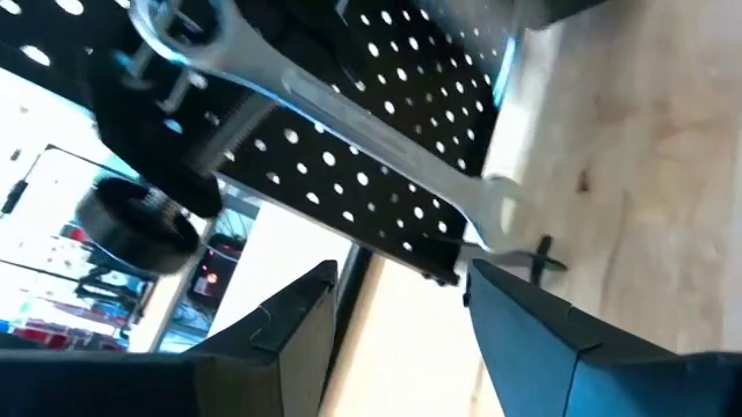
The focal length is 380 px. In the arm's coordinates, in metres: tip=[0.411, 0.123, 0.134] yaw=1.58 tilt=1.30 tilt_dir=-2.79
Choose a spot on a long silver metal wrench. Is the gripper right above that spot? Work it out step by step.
Long silver metal wrench: pixel (347, 127)
Going straight down, the gripper lands at: (627, 385)
Error right in the picture ≈ 0.012 m, after correcting for the viewing angle (in raw pixels, the point is left of the landing spot)
Error up in the picture ≈ 0.031 m
Picture right, in the arm's axes = (cos(yaw), sin(yaw)) = (cos(1.58), sin(1.58)) = (-0.009, 1.000)
Picture up, in the arm's axes = (-sin(yaw), cos(yaw)) = (-1.000, -0.009)
Move = error right × picture right + error up × picture up = 0.012 × (-0.009, 1.000) + 0.031 × (-1.000, -0.009) = (-0.031, 0.012) m
New position = tip + move = (0.411, 0.123) + (-0.031, 0.012) = (0.380, 0.135) m
Distance to move = √((-0.031)² + 0.012²) = 0.033 m
Lined up (within 0.02 m)? 0.033 ≥ 0.02, so no
